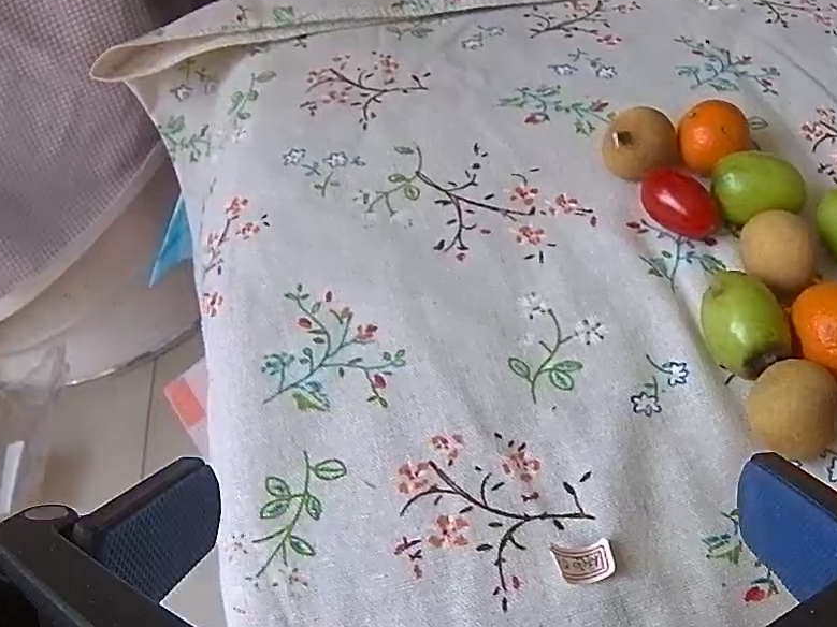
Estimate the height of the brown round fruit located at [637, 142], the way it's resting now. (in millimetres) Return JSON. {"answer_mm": 24}
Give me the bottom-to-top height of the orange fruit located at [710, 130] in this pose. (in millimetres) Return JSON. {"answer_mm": 25}
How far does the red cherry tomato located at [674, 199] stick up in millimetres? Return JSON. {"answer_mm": 16}
